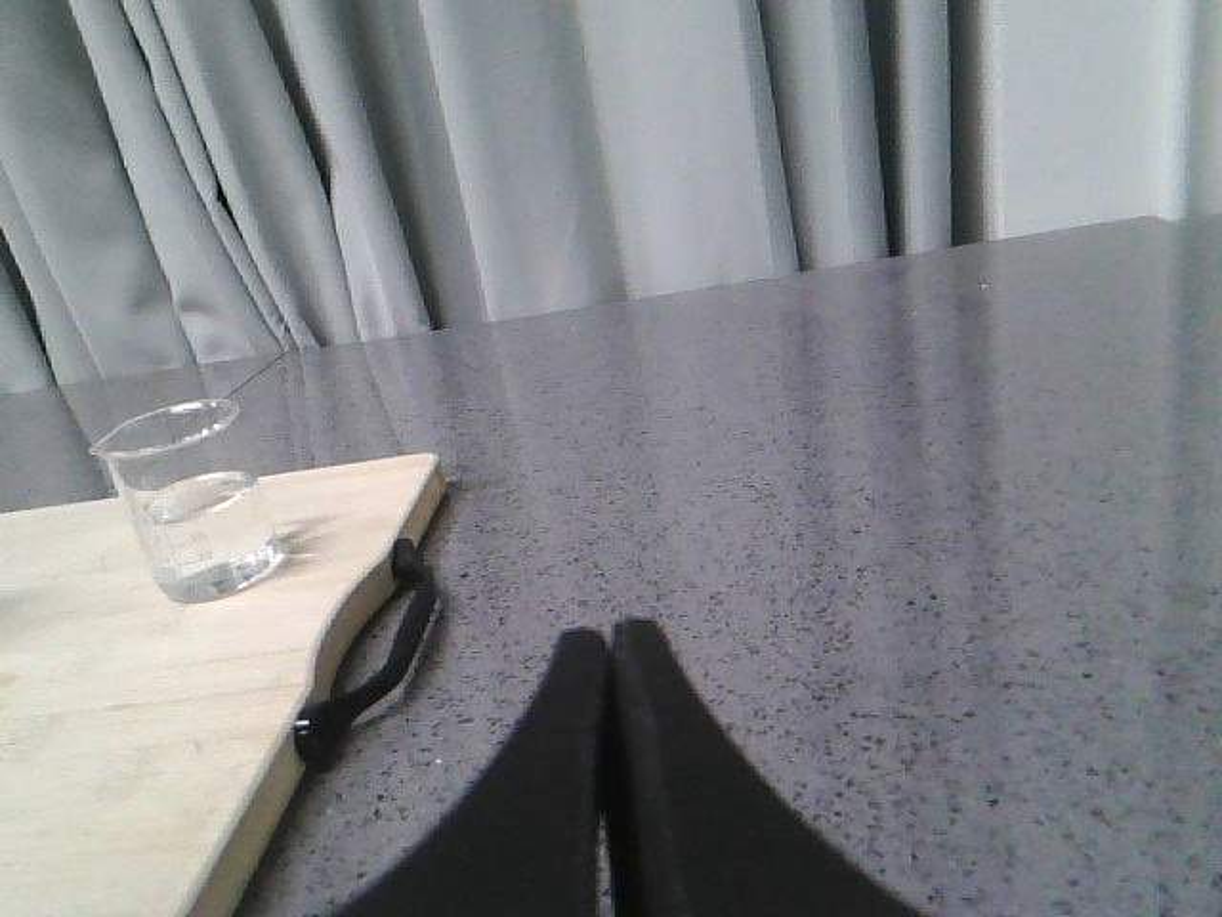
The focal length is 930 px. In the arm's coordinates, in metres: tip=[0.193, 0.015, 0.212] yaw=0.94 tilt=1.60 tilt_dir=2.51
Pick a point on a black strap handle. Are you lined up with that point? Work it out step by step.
Black strap handle: pixel (409, 635)
Going straight down, the gripper lands: below the image
Error right in the image ≈ -0.082 m
Error up in the image ≈ 0.159 m
Image right, in the arm's axes = (cos(yaw), sin(yaw)) = (cos(0.94), sin(0.94)) = (0.590, 0.808)
Image up, in the arm's axes = (-sin(yaw), cos(yaw)) = (-0.808, 0.590)
Move = error right * image right + error up * image up = -0.082 * (0.590, 0.808) + 0.159 * (-0.808, 0.590) = (-0.177, 0.028) m
New position = tip + move = (0.193, 0.015) + (-0.177, 0.028) = (0.016, 0.043) m
Length of the move = sqrt((-0.177)^2 + 0.028^2) = 0.179 m
Lined up (within 0.02 m)? 0.179 >= 0.02, so no
